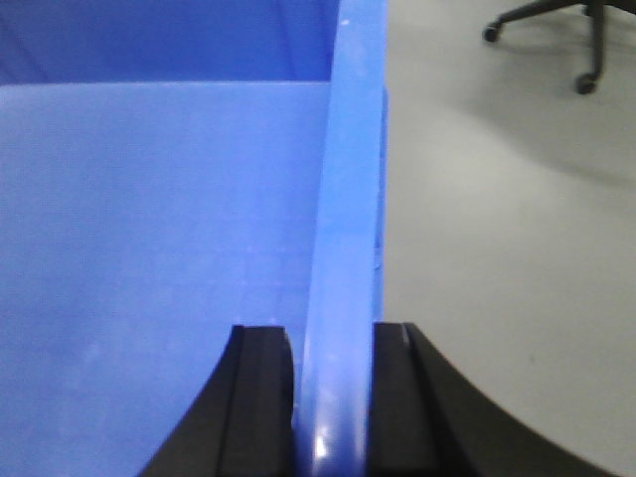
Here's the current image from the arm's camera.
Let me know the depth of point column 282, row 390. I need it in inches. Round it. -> about 4 in
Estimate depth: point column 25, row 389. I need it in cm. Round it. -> about 28 cm
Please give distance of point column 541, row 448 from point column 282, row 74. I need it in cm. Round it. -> about 31 cm
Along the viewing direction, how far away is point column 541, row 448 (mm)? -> about 68 mm
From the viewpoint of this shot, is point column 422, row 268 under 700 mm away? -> no
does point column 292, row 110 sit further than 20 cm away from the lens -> yes
